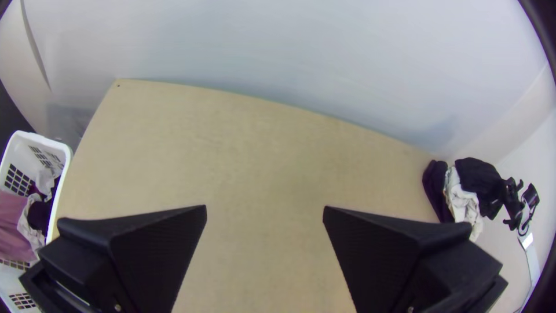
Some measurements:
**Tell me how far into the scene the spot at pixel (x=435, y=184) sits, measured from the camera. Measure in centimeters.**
Roughly 46.3 centimeters.

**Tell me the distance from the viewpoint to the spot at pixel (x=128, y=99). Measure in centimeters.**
37.8 centimeters from the camera.

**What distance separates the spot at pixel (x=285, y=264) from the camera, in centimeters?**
31.4 centimeters, roughly.

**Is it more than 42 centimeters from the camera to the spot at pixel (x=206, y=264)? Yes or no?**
No

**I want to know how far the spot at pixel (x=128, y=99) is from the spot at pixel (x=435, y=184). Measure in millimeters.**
Roughly 899 millimeters in a straight line.

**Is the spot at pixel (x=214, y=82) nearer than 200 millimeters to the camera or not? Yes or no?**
No

